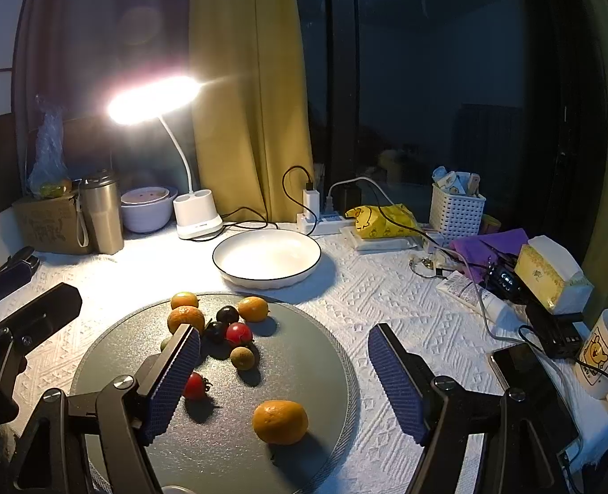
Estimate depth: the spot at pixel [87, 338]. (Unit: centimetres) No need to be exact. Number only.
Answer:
27
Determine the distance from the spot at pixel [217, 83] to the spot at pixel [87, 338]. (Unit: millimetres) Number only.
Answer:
501
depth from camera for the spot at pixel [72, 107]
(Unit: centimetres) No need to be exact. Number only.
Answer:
45
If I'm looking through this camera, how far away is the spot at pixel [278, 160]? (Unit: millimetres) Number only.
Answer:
570
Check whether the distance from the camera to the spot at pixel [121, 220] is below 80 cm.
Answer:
Yes.
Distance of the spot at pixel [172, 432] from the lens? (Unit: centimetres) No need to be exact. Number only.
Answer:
18
